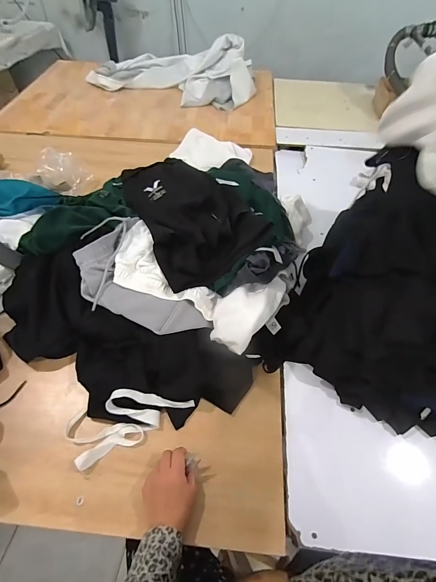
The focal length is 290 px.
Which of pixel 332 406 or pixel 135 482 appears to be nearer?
pixel 135 482

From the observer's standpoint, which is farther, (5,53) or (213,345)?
(5,53)

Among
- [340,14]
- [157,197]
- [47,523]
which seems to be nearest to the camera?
[47,523]

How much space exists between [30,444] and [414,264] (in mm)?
751

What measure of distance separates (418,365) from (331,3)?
2.574 meters

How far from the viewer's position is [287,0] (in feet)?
6.345

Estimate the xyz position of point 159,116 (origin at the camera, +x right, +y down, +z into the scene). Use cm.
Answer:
(-25.5, -75.9, 126.6)

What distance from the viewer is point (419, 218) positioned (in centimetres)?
48.1

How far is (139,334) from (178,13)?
2.293 metres

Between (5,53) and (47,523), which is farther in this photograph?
(5,53)

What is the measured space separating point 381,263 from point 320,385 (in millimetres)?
268

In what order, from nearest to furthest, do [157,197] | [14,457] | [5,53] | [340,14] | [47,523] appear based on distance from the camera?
[47,523]
[14,457]
[157,197]
[5,53]
[340,14]

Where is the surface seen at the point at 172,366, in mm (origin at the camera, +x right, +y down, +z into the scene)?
(-87, 144, 555)

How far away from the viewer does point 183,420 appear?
563 millimetres

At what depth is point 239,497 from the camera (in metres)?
0.500

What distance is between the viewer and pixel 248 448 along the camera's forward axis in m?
0.540

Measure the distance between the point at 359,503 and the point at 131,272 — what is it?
58.6cm

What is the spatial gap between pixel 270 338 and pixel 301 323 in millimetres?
74

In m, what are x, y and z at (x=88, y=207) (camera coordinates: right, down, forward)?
(-0.302, -0.195, 0.677)

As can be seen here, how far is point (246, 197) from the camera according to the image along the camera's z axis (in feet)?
2.366

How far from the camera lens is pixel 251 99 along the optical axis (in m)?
1.346

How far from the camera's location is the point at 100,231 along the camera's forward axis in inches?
25.97

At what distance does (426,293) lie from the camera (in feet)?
1.549
